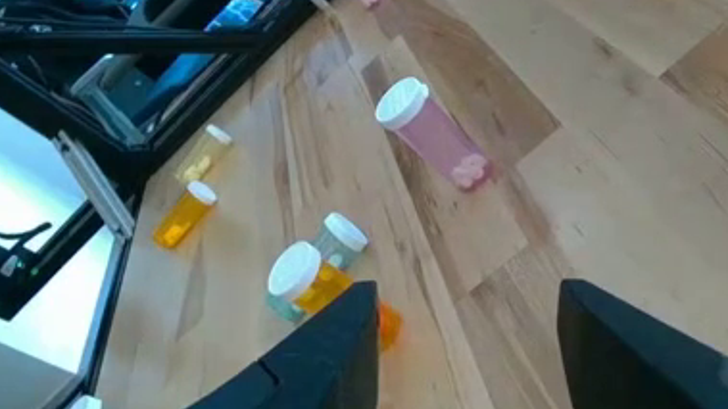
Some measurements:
**How far do the fingertips need to slide left or right to match up with the pink bottle at x=413, y=114?**
Left: 0.6 inches

**Given the gripper's current pointing direction, how far ahead of the fingertips is the pink bottle at x=413, y=114?**
7.3 inches

